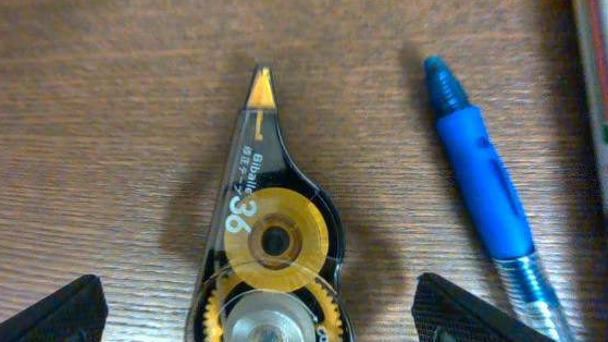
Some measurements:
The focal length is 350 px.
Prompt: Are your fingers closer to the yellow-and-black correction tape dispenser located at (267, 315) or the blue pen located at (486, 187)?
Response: That's the yellow-and-black correction tape dispenser.

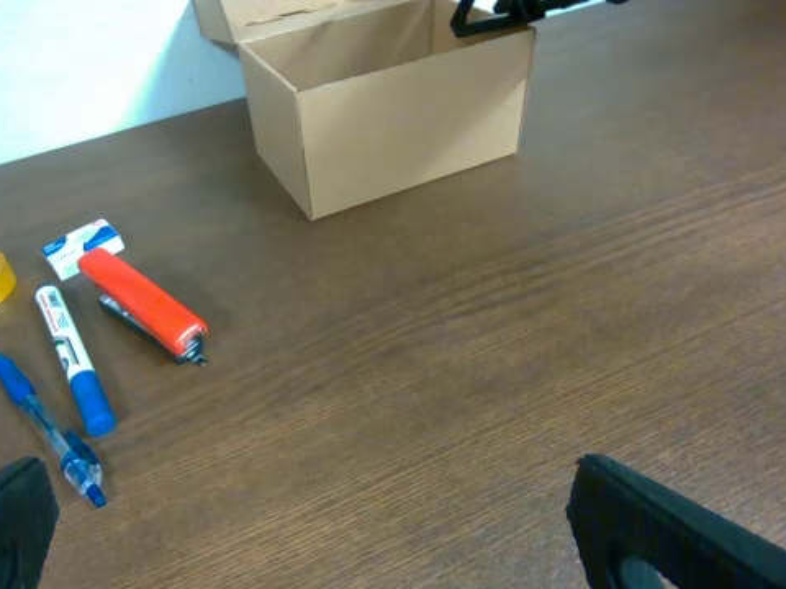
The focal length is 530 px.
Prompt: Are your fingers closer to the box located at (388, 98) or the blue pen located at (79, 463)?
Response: That's the blue pen.

